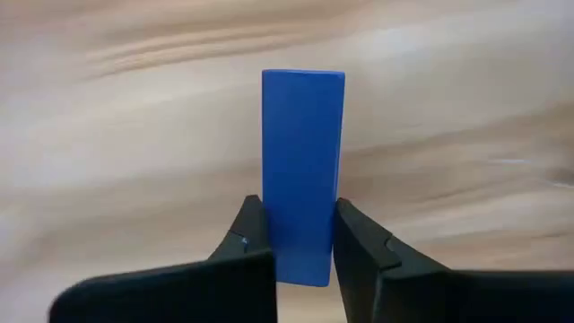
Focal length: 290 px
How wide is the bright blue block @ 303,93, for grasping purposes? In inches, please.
Just about 0.9 in.
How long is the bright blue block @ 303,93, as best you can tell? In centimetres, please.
7.1 cm, roughly.
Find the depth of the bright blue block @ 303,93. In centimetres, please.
Estimated at 8.5 cm.
